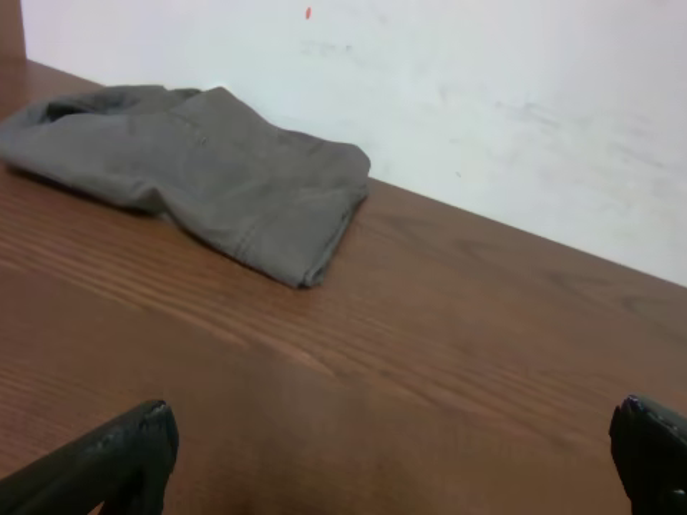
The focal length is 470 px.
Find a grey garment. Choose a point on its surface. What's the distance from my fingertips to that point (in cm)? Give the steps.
Where the fingertips would meet: pixel (390, 423), depth ~ 9.5 cm
Grey garment: pixel (171, 152), depth ~ 42.6 cm
Ahead = object depth - fingertip depth = 42.6 - 9.5 = 33.1 cm
Right of the fingertips ~ -20.5 cm
Down from the fingertips ~ -13.2 cm
Straight-line distance = sqrt(ahead**2 + right**2 + down**2) = sqrt(33.1**2 + (-20.5)**2 + (-13.2)**2) = 41.1 cm
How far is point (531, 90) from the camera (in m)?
0.530
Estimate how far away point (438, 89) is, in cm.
54.4
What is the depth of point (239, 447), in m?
0.255
